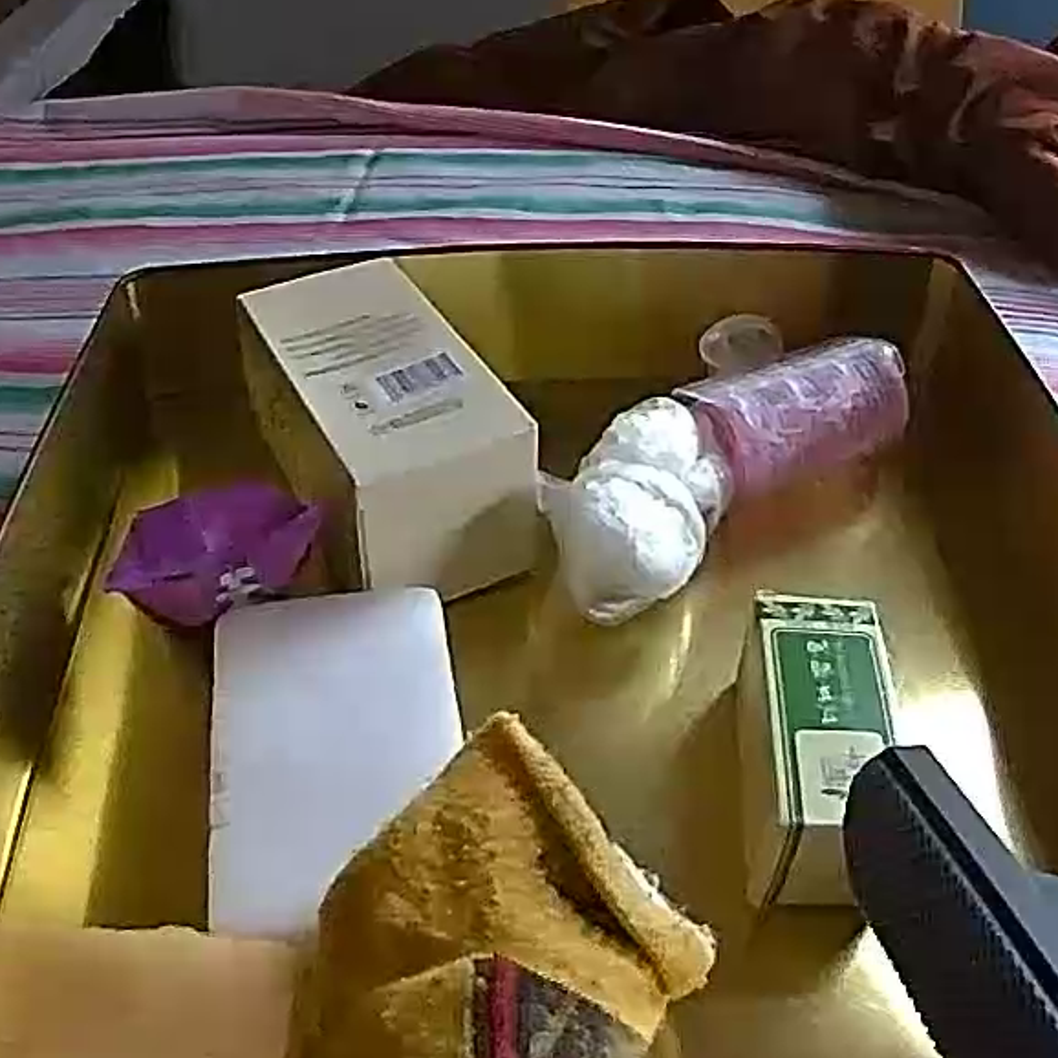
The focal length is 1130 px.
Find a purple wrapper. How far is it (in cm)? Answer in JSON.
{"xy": [215, 550], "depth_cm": 27.1}
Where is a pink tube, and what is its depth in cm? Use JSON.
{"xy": [800, 396], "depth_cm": 31.2}
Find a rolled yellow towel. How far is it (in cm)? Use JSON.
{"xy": [507, 950], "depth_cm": 16.9}
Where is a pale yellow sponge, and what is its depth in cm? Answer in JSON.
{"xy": [110, 1055], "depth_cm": 17.2}
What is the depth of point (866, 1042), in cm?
19.9
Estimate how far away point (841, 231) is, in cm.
45.7
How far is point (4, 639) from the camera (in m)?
0.255
